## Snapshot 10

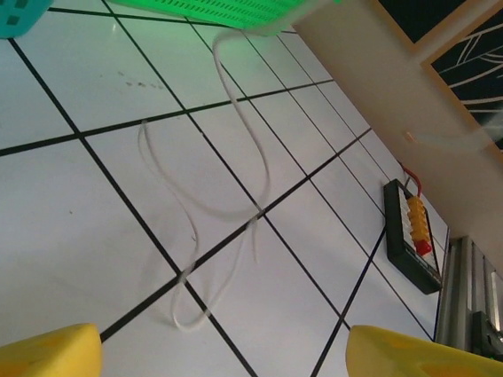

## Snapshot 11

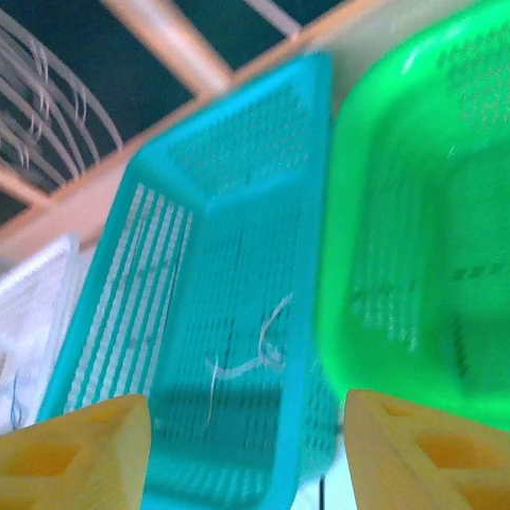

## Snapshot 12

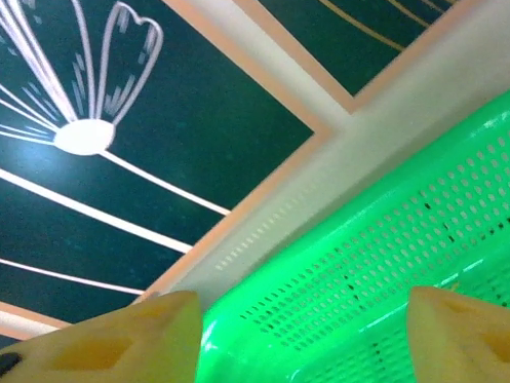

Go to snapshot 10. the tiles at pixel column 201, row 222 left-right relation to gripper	left
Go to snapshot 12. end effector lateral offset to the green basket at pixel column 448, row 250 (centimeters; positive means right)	11
